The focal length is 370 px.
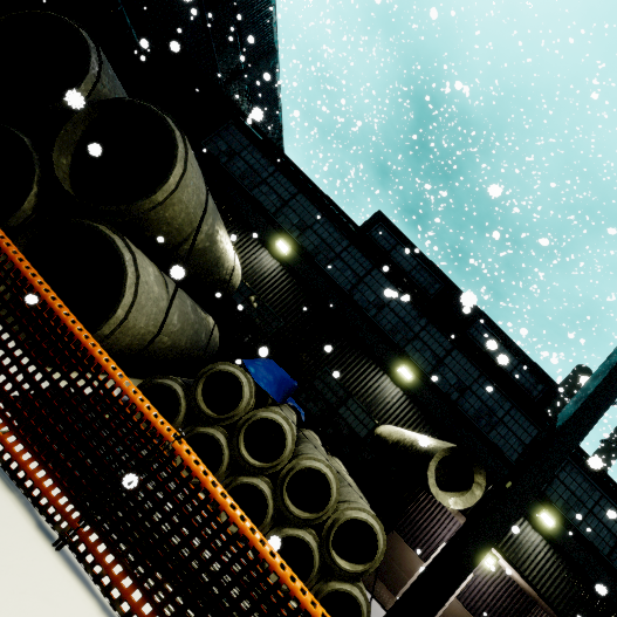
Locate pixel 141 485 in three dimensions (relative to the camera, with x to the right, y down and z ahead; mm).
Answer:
(-1408, 1498, 3153)

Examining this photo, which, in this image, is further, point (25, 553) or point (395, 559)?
point (395, 559)

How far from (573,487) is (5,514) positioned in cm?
1461

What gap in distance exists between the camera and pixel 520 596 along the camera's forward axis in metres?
12.5

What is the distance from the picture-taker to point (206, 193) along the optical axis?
22.8ft

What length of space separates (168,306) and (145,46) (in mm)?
5900

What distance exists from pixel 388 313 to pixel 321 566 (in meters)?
8.42

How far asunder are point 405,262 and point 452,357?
5426 millimetres

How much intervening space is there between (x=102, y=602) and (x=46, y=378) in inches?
74.1

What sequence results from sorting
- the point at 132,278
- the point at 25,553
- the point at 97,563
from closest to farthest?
the point at 25,553, the point at 97,563, the point at 132,278

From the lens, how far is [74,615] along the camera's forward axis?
2688 millimetres

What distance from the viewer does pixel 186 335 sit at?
779cm

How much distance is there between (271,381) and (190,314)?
2270mm

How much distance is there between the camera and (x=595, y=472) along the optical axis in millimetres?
11660

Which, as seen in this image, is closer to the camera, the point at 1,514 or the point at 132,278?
the point at 1,514

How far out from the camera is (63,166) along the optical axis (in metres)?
5.93

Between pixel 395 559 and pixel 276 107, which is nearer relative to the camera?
pixel 395 559

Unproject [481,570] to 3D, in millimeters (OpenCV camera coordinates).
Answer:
(6111, 9241, 12700)

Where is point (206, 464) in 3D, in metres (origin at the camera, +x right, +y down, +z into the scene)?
(-1.99, 3.07, 7.31)

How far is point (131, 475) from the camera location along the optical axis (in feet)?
10.3

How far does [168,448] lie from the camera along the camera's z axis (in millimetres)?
3193

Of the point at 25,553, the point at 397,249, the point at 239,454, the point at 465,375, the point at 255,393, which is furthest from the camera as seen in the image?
the point at 397,249

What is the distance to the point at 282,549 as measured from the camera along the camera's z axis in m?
7.08
